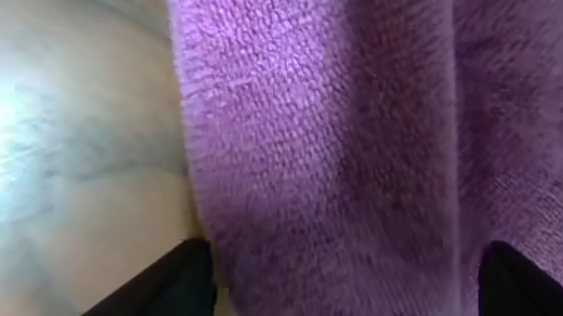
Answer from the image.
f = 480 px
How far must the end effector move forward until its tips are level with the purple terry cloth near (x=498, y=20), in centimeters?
3
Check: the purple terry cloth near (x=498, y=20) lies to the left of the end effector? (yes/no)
No
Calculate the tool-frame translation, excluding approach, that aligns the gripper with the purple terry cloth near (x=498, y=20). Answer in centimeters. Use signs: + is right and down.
[3, -4]
